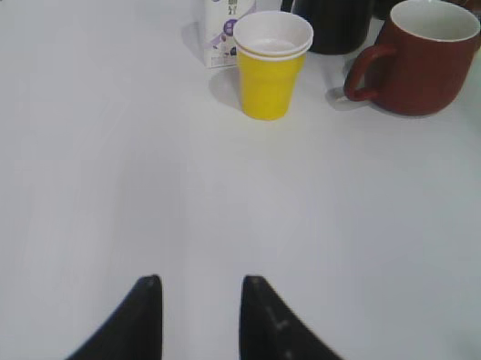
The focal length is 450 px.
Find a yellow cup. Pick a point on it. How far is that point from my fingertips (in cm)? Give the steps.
Where the fingertips would meet: at (198, 306), depth ≈ 12.0 cm
Yellow cup: at (273, 40), depth ≈ 43.7 cm
Forward = object depth - fingertip depth = 43.7 - 12.0 = 31.7 cm
Right of the fingertips ≈ 7.9 cm
Down from the fingertips ≈ -17.6 cm
Total distance = √(forward² + right² + down²) = √(31.7² + 7.9² + (-17.6)²) = 37.1 cm
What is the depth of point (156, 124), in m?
0.444
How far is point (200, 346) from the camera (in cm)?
28.8
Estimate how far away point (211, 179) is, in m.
0.390
